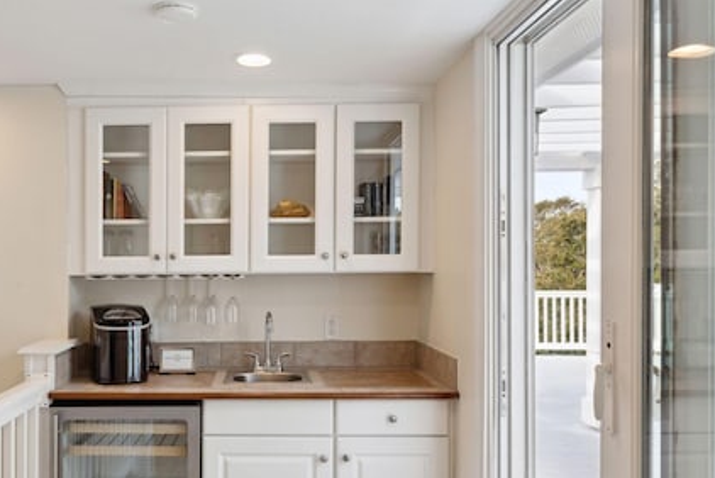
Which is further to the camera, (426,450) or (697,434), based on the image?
(426,450)

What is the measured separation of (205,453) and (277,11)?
1708mm

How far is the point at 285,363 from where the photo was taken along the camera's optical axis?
10.6ft

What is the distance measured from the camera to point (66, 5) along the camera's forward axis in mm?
2042

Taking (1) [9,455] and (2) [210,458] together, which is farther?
(2) [210,458]

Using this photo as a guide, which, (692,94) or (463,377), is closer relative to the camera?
(692,94)

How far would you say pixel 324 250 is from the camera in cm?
300

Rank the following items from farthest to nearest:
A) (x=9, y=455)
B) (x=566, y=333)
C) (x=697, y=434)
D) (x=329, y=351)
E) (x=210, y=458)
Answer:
1. (x=566, y=333)
2. (x=329, y=351)
3. (x=210, y=458)
4. (x=9, y=455)
5. (x=697, y=434)

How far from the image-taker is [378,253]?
9.97 feet

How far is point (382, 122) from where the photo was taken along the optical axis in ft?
10.1

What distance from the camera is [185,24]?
2248 millimetres

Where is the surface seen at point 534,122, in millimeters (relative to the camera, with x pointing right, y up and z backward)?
(621, 409, -2443)

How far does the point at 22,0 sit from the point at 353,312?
2001 millimetres

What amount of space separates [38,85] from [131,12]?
1.02m

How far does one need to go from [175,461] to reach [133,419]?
0.26 m

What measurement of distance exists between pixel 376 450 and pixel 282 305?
0.92 m

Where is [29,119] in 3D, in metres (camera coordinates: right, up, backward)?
(-1.48, 0.54, -2.86)

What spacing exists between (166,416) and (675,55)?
211cm

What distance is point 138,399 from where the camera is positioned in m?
2.54

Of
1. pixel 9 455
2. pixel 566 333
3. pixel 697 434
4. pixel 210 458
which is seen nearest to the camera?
pixel 697 434

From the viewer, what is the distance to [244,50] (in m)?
2.53

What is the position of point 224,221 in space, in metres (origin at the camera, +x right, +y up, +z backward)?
(-0.62, 0.08, -2.98)

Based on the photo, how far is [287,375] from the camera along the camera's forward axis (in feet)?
10.1
